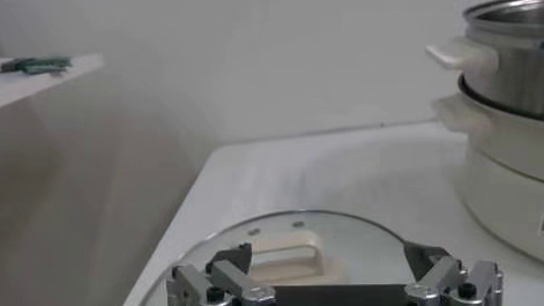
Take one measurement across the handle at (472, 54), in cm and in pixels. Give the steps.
Actual size ≈ 6.9 cm
Edge pixels: (426, 49), (498, 58)
Apparent size = sqrt((498 - 426)^2 + (58 - 49)^2) = 73 px
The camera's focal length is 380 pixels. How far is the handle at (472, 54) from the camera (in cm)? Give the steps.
Depth = focal length * actual size / apparent size = 380 * 6.9 / 73 = 35.9 cm
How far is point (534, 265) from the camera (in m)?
0.361
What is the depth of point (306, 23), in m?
0.645
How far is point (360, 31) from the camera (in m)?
0.648
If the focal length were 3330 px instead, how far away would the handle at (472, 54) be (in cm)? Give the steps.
Depth = focal length * actual size / apparent size = 3330 * 6.9 / 73 = 314.8 cm
